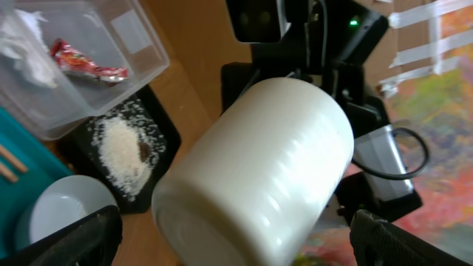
If the arm drove the camera straight at either of the cup or the tissue at the same speed, which would leave more time to stop before impact? the tissue
After a horizontal mirror of the image, is the tissue found to the right or left of the cup? right
Which side of the tissue, left or right in the camera view, faces away from the cup? left
At a constant speed, which of the cup or the tissue would the camera reach sooner if heading straight for it? the cup
If your eyes travel down the frame, which of the tissue or the cup is the final one they meet? the cup
